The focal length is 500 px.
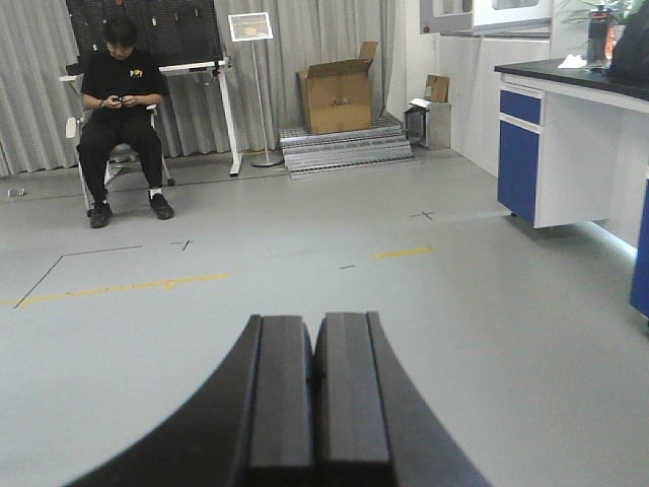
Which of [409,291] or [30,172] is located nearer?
[409,291]

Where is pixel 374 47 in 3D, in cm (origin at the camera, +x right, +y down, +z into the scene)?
(47.8, -133.8, 388.5)

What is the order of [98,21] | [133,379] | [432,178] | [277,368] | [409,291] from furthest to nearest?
[98,21]
[432,178]
[409,291]
[133,379]
[277,368]

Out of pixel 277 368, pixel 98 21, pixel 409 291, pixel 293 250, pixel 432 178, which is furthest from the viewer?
pixel 98 21

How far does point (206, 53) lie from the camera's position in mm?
3605

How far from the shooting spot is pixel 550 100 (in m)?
2.026

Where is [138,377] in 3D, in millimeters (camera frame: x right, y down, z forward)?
(-576, 522, 1663)

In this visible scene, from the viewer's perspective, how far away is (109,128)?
3144mm

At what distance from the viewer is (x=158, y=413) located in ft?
4.900

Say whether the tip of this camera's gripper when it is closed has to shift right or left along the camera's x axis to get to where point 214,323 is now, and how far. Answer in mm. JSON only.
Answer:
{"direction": "left", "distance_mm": 380}

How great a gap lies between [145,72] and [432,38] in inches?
93.51

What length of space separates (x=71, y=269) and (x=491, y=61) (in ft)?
8.509

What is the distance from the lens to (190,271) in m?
2.373

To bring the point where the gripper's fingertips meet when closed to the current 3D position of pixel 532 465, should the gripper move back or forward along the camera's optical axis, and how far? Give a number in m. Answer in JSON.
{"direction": "forward", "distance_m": 1.081}

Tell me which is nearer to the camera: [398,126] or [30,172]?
[398,126]

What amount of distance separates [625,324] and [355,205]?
1.603m

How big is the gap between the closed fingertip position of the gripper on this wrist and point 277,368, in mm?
45

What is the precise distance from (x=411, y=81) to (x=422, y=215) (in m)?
2.055

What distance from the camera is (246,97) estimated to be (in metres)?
4.411

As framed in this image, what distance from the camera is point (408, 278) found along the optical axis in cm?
210.6

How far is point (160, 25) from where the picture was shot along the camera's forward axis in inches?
138.54

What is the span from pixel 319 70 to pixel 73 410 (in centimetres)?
290.4

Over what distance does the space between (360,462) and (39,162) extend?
5.051 metres

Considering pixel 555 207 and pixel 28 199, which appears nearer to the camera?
pixel 555 207

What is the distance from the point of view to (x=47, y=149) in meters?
4.437

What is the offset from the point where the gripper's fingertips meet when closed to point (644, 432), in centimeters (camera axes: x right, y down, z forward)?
(82.6, 50.1, 112.9)

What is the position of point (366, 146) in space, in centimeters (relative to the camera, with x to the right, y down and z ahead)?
(41.0, -56.3, 382.1)
